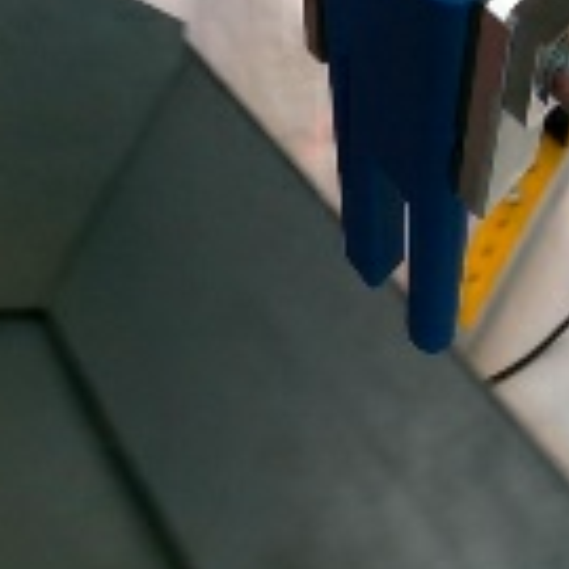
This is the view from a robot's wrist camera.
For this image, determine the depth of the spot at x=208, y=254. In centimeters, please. 51.4
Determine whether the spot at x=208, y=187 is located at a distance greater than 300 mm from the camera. Yes
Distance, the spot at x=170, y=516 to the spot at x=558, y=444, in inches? 11.5
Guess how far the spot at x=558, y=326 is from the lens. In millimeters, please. 502
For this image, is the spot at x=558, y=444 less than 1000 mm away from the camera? Yes
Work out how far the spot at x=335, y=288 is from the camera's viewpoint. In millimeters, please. 489
